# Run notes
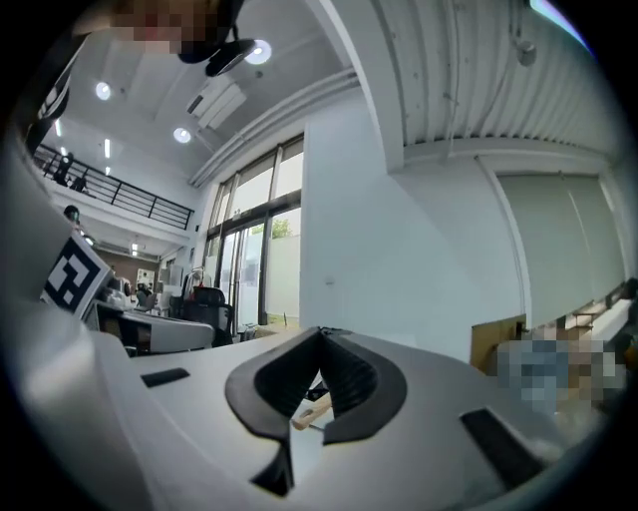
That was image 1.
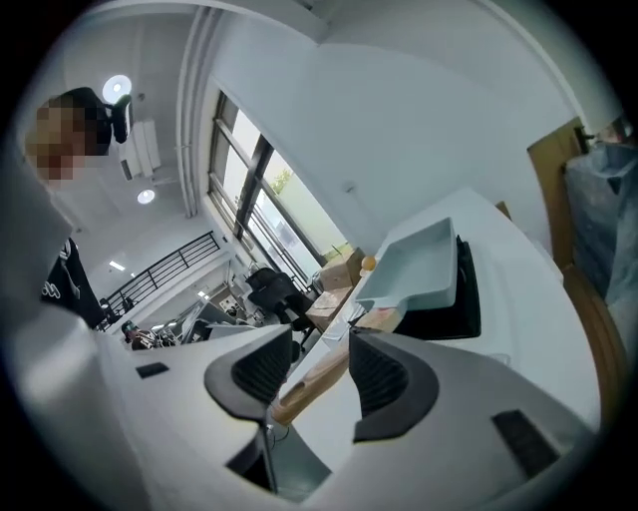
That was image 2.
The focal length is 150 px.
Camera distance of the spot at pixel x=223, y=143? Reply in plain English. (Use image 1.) Relative to the camera, the spot at pixel x=223, y=143 sits at a depth of 3.74 m.
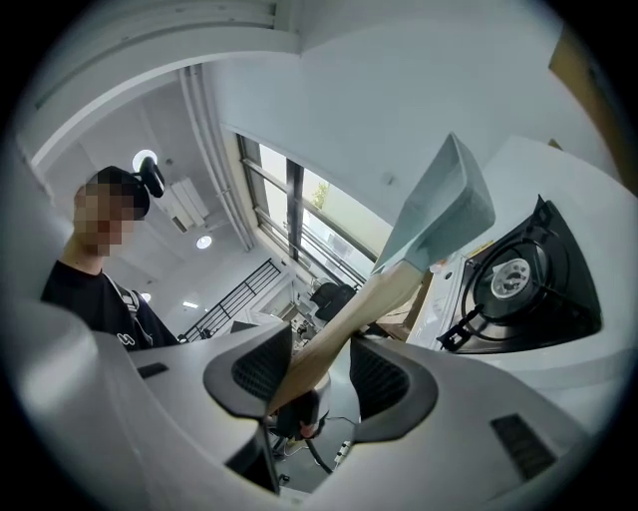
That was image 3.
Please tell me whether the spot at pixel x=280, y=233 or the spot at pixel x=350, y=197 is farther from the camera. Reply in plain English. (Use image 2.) Looking at the spot at pixel x=280, y=233 and the spot at pixel x=350, y=197, the one further back is the spot at pixel x=280, y=233.
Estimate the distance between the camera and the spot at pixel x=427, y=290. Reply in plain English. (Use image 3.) The estimated depth of the spot at pixel x=427, y=290 from the camera is 1.01 m.
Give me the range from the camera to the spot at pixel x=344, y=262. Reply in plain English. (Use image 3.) The spot at pixel x=344, y=262 has a depth from the camera of 3.14 m.
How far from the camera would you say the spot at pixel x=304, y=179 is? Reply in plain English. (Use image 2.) The depth at the spot at pixel x=304, y=179 is 1.54 m.
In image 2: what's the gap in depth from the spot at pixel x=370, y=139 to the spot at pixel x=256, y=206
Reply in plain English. The front-to-back separation from the spot at pixel x=370, y=139 back to the spot at pixel x=256, y=206 is 2.01 m.
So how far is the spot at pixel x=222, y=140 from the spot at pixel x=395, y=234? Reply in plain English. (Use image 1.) The distance separating the spot at pixel x=222, y=140 and the spot at pixel x=395, y=234 is roughly 5.56 m.
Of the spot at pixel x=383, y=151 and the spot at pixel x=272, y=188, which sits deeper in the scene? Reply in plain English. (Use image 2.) Out of the spot at pixel x=383, y=151 and the spot at pixel x=272, y=188, the one further from the camera is the spot at pixel x=272, y=188.
